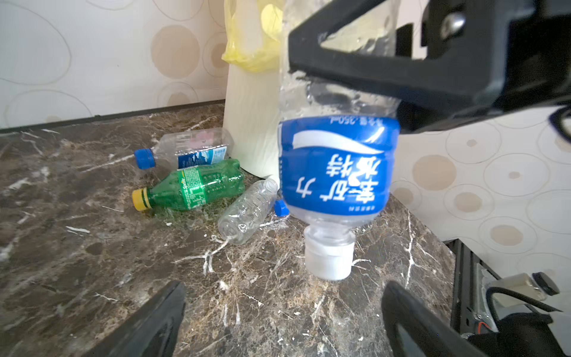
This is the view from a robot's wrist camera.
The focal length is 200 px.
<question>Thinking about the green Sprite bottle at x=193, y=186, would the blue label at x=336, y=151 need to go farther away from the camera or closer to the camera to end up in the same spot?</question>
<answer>Farther</answer>
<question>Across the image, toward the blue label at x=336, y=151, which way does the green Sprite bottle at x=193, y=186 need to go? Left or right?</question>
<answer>Right</answer>
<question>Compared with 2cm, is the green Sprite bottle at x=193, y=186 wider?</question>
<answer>Yes</answer>
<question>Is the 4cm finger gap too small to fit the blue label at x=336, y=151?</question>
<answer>Yes</answer>
